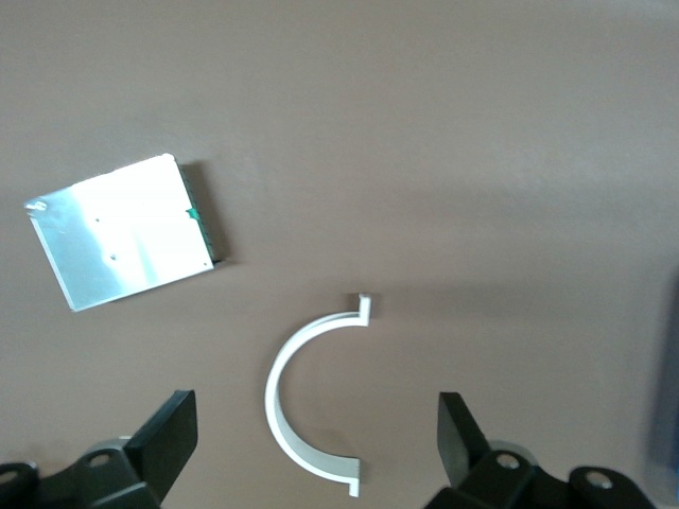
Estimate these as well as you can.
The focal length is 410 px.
Q: Distance of the point at (458, 205) from the lens?
[A] 65.6 centimeters [B] 37.3 centimeters
A: B
Q: How far is the point at (343, 469) located from the point at (24, 343)?
[A] 72.1 centimeters [B] 33.4 centimeters
A: B
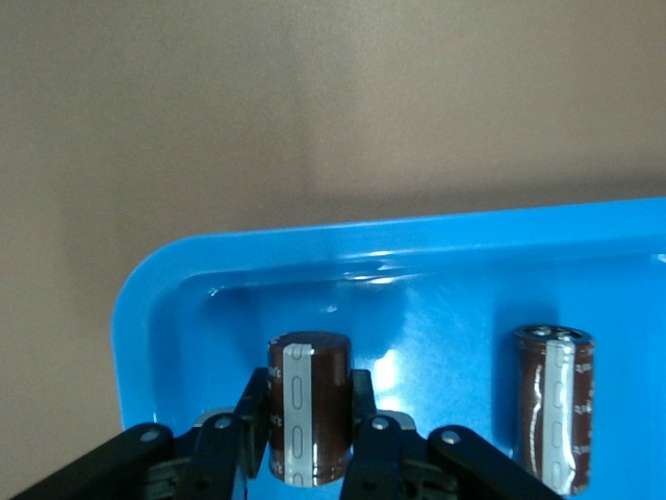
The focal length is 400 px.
Q: Distance of the point at (51, 242) from the lens?
[A] 4.4 centimeters [B] 16.7 centimeters [C] 2.3 centimeters [D] 8.6 centimeters
A: B
Q: How far is the point at (288, 181) located from the point at (596, 297)?
[A] 7.9 centimeters [B] 14.7 centimeters
A: B
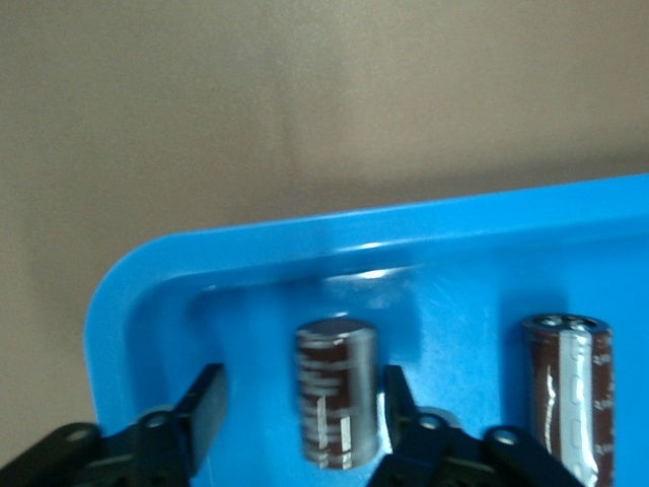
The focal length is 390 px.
Q: Distance of the point at (313, 92) from the lens?
[A] 3.8 centimeters [B] 6.0 centimeters [C] 9.6 centimeters [D] 15.4 centimeters
A: D
Q: How far is the point at (229, 23) located from the point at (313, 92)?
[A] 15.4 centimeters [B] 8.0 centimeters [C] 4.1 centimeters
A: C
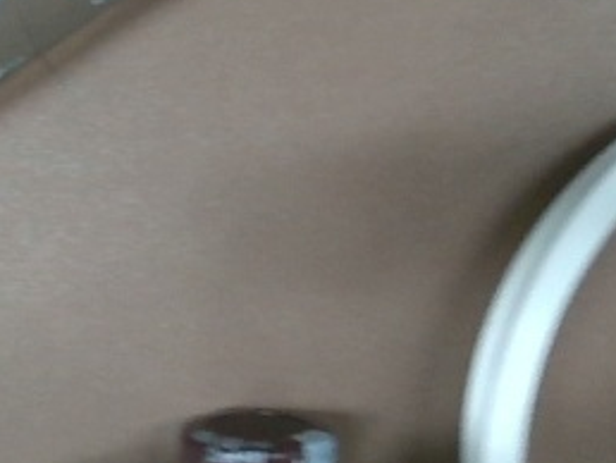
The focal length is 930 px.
Q: Distance of the point at (213, 435) from the lens?
[A] 16.9 centimeters [B] 8.0 centimeters
A: A
Q: How far is the point at (113, 17) located from the point at (564, 39)?
[A] 9.2 centimeters [B] 4.3 centimeters
A: A
